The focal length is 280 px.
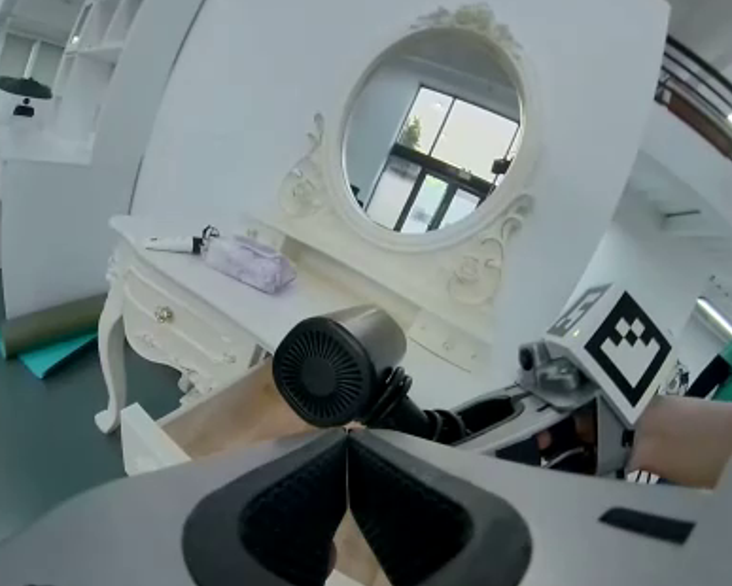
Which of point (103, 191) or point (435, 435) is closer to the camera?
point (435, 435)

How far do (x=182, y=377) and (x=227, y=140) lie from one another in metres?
0.949

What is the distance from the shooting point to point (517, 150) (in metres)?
0.606

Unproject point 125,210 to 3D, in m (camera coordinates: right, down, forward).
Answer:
(-1.122, -0.396, 1.054)

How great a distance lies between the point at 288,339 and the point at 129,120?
4.579 ft

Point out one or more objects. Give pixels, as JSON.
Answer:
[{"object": "oval mirror", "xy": [434, 154]}]

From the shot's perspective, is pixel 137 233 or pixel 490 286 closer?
pixel 137 233

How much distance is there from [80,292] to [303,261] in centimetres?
120.6

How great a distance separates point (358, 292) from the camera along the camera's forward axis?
0.708 meters

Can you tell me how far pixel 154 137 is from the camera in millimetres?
977

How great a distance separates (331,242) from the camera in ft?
2.475

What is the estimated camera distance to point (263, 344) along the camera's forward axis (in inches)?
16.06

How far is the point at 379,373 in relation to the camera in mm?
164

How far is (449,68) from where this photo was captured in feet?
2.117

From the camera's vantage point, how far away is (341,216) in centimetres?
74.9

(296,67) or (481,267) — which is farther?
(296,67)

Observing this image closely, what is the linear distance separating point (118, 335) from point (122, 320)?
7.0 centimetres

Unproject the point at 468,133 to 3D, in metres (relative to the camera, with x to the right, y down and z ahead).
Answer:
(0.272, -0.417, 0.679)
